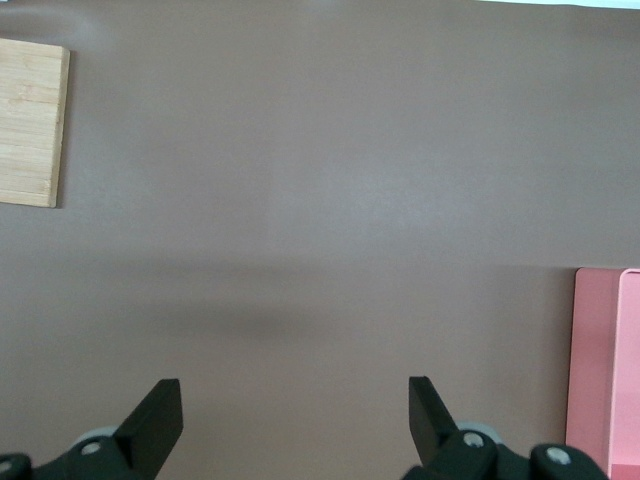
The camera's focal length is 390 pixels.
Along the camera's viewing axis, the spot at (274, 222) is 58.9 centimeters out.
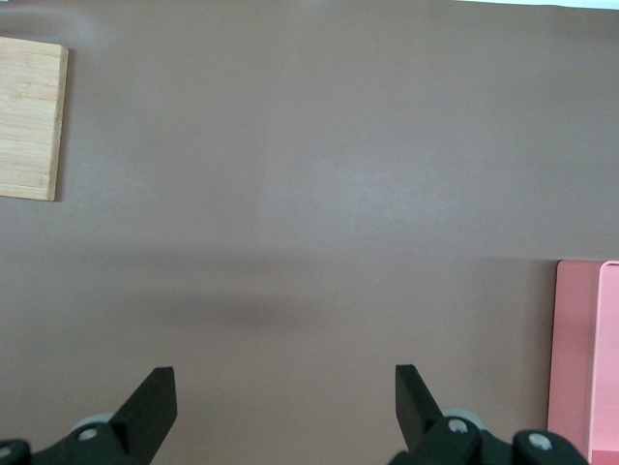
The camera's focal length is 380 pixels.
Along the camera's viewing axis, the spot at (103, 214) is 59.0 centimeters out.
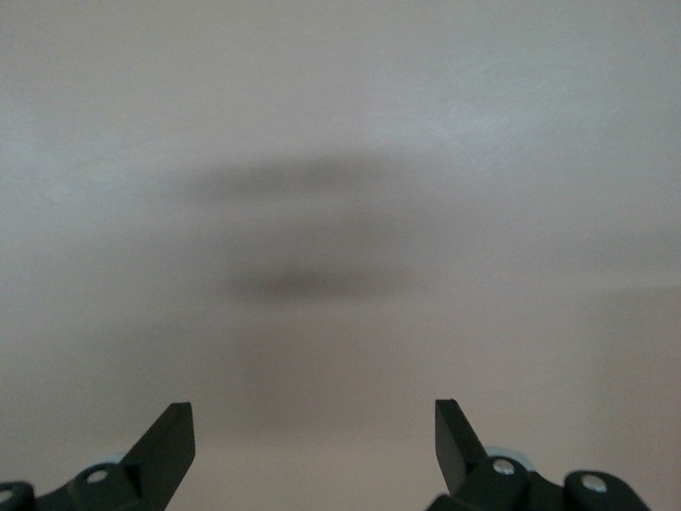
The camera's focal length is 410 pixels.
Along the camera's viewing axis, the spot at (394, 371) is 41.2 centimeters out.
